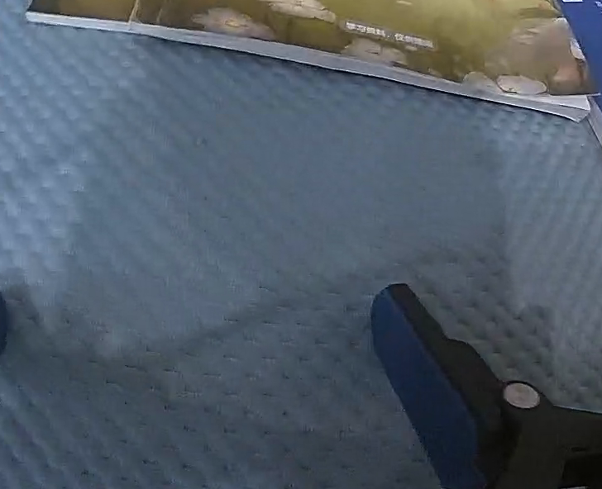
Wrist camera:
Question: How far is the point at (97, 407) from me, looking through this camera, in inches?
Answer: 4 inches

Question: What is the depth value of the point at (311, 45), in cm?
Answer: 15 centimeters

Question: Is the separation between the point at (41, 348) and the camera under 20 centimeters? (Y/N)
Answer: Y

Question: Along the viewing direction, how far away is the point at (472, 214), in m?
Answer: 0.14 meters

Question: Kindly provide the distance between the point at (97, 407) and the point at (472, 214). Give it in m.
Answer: 0.11 meters

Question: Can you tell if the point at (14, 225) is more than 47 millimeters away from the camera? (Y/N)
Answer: Y

